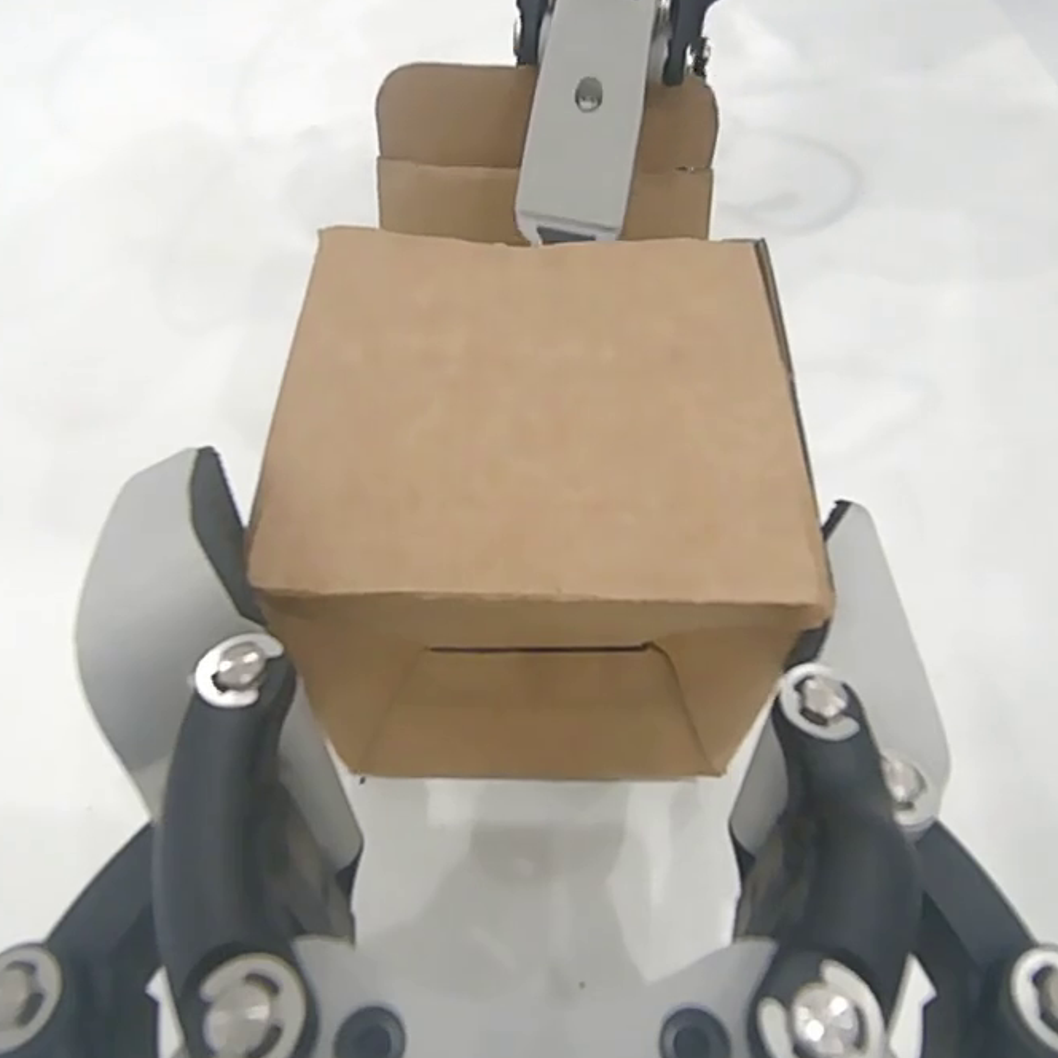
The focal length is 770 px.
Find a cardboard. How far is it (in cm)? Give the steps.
Location: (536, 539)
Edges: (257, 500), (817, 506)
Span in pixels = √((817 - 257)² + (506 - 500)²) = 560 px
Real span ≈ 7.8 cm
Distance = focal length × real span / span in pixels = 770 × 7.8 / 560 = 10.7 cm
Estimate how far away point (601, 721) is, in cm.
13.3
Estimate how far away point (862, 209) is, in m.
0.288
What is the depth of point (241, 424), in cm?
21.4
